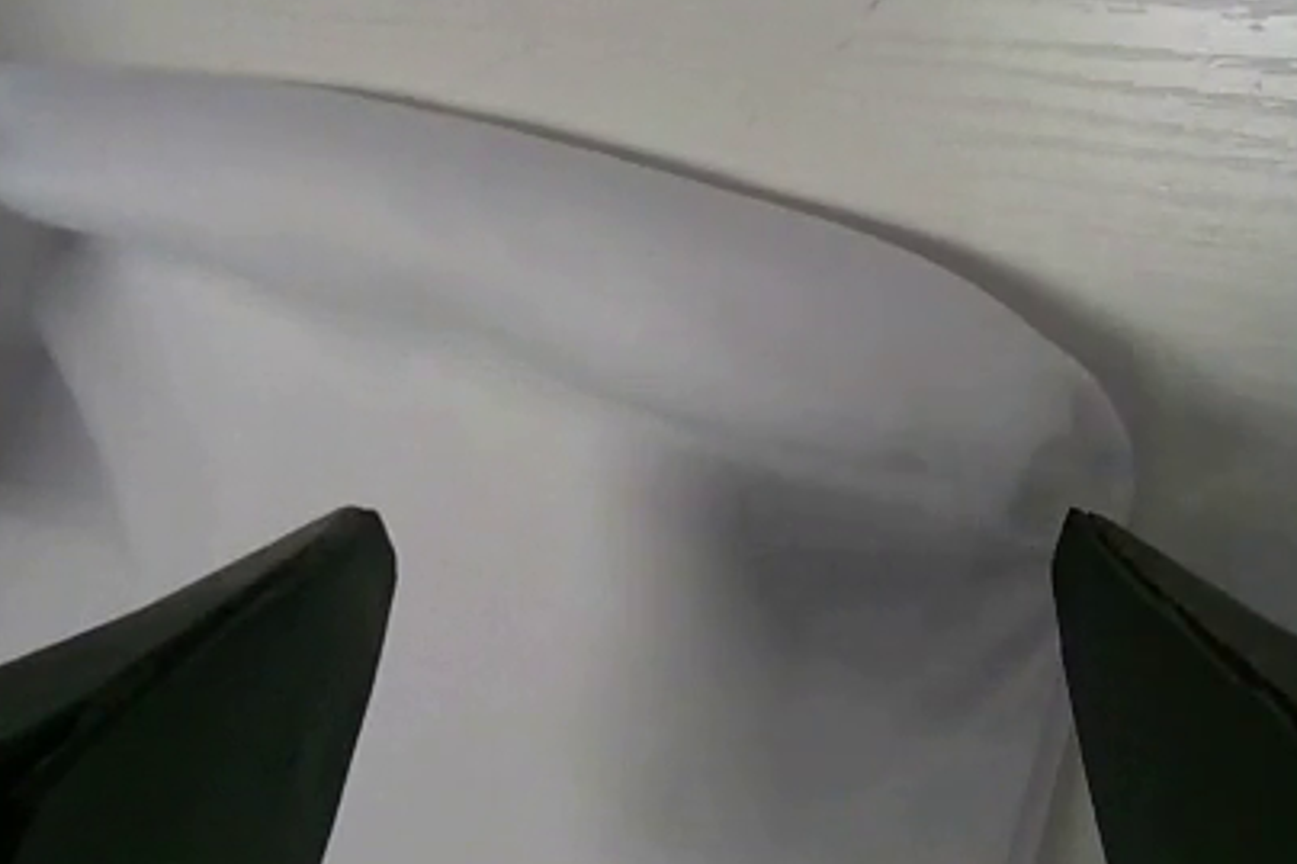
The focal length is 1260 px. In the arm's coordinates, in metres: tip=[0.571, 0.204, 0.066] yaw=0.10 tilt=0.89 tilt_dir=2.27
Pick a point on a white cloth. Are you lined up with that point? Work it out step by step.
White cloth: pixel (720, 476)
Where the gripper would land, going straight down: (875, 476)
Gap right in the image ≈ -0.036 m
Gap up in the image ≈ -0.007 m
Image right, in the arm's axes = (cos(yaw), sin(yaw)) = (cos(0.10), sin(0.10)) = (0.995, 0.100)
Image up, in the arm's axes = (-sin(yaw), cos(yaw)) = (-0.100, 0.995)
Move = gap right · image right + gap up · image up = -0.036 · (0.995, 0.100) + (-0.007) · (-0.100, 0.995) = (-0.035, -0.011) m
Target = tip + move = (0.571, 0.204) + (-0.035, -0.011) = (0.536, 0.193) m
Distance to move = √((-0.035)² + (-0.011)²) = 0.037 m
Lined up (within 0.02 m)? 0.037 ≥ 0.02, so no
